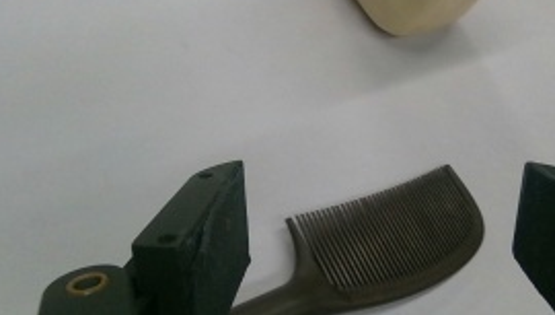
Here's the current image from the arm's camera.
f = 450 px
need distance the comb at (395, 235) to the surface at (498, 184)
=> 8.3 cm.
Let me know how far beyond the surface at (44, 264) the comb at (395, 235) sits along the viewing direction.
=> 3.5 cm.
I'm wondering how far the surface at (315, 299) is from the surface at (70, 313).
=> 12.5 cm.
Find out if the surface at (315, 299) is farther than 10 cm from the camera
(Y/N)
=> Y.
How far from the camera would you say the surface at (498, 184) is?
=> 24.3 cm.
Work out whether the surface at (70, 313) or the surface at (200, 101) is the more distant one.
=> The surface at (200, 101).
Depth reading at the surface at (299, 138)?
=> 22.4 cm.
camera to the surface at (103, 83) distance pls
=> 21.2 cm.
